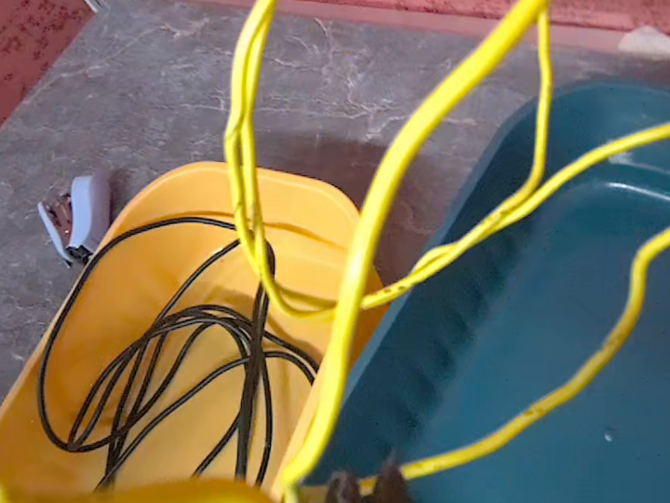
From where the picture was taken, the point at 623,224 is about 30.6 centimeters away.
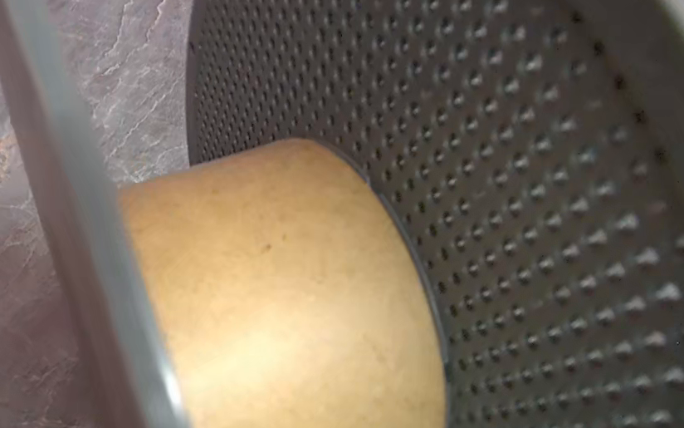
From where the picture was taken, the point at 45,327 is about 22.7 centimeters away.
